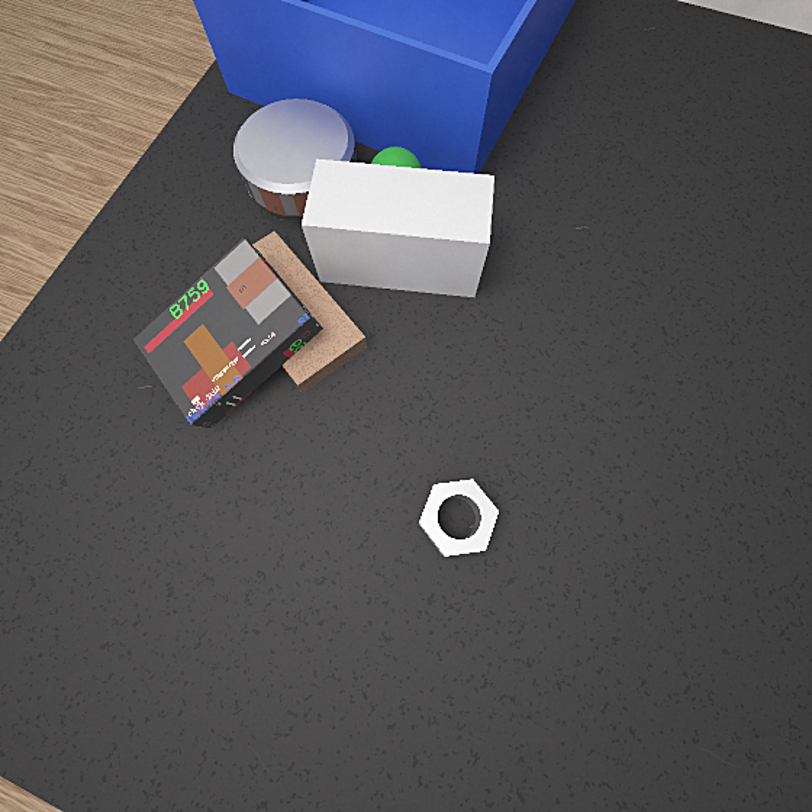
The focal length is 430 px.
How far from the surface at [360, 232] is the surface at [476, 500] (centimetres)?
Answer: 16.7 centimeters
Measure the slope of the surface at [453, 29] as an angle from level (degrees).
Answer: 0 degrees
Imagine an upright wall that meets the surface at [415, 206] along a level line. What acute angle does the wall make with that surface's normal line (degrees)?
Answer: 0 degrees
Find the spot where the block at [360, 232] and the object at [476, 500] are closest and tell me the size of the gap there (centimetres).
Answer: 12.9 centimeters
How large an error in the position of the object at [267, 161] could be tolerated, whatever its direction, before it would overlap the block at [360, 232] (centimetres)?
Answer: 0.5 centimeters
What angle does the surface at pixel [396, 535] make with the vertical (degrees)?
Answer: 90 degrees
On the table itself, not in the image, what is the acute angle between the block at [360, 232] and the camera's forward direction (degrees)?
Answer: 83 degrees
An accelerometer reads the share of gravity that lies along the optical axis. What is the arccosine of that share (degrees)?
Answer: 17 degrees
